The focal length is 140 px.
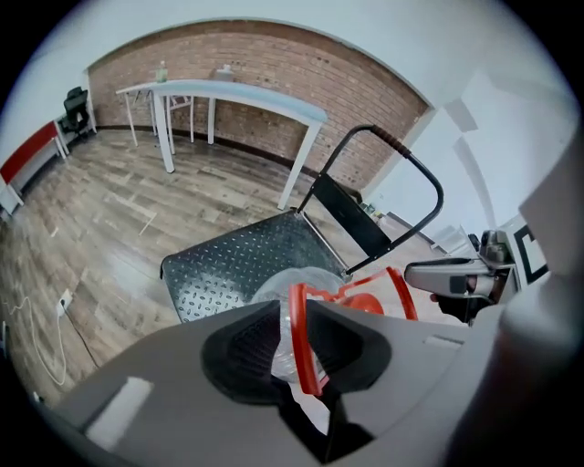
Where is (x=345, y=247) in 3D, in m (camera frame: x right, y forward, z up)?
(0.474, 1.139, -0.131)

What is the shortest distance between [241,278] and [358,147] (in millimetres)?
1611

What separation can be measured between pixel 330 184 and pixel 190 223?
2.929 ft

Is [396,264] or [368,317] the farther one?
[396,264]

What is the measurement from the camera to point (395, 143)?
0.392 m

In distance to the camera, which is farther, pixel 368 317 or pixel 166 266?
pixel 166 266

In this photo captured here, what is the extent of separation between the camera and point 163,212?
744mm

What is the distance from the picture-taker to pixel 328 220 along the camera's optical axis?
1264 millimetres

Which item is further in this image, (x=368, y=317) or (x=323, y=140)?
(x=323, y=140)

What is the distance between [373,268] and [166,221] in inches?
66.24

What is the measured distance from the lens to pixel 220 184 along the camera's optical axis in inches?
41.54

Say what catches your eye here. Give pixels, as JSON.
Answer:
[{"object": "white table", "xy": [228, 91]}, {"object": "red handle", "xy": [299, 347]}]

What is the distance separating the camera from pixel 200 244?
1.917 ft

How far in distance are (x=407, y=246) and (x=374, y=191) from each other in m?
0.974

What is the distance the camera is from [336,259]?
0.797 m

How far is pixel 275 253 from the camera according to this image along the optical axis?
2.301 feet

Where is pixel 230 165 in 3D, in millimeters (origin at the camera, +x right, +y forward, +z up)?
(-612, 1240, 681)

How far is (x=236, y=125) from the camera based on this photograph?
4.021 feet
